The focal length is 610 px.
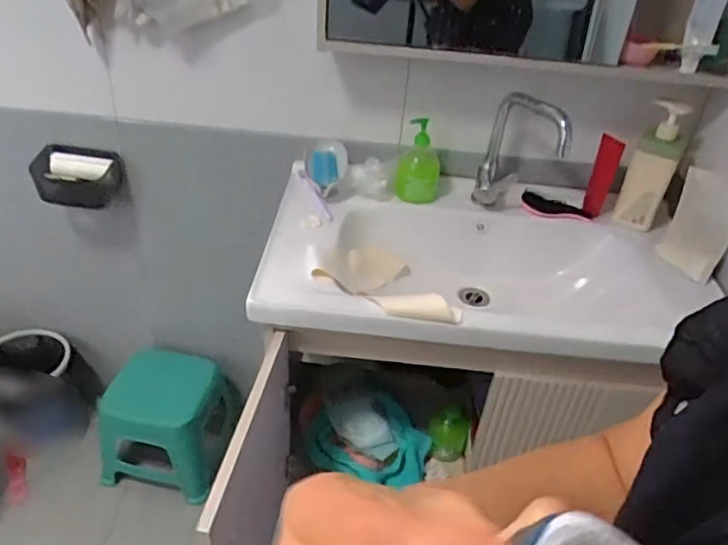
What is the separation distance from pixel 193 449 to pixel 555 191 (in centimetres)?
97.8

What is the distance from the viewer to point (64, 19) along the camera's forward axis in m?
1.015

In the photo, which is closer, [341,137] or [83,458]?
[341,137]

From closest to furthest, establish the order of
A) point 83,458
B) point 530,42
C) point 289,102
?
point 289,102 → point 83,458 → point 530,42

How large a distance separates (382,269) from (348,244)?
79 mm

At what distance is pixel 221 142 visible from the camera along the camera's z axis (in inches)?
46.40

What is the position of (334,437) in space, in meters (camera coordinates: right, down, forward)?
(-0.057, 0.316, 1.160)

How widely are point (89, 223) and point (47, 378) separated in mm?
434

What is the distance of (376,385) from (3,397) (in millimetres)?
920

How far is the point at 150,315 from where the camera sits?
1.387 m

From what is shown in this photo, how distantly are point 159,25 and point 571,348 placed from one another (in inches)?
33.35

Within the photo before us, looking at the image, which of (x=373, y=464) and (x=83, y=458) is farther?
(x=83, y=458)

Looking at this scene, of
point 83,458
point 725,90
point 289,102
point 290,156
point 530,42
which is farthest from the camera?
point 530,42

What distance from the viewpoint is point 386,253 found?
1129mm

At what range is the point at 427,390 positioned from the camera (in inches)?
51.46

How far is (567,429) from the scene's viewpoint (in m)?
0.977

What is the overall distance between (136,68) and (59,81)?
0.488ft

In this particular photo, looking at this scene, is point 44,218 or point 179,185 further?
point 44,218

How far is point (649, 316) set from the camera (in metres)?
0.923

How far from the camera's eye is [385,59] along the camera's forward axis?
979mm

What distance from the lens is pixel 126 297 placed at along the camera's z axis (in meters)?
1.345

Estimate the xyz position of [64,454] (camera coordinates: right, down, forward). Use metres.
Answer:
(-0.740, 0.450, 1.497)

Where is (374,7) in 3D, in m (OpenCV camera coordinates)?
(0.031, -0.775, 1.772)
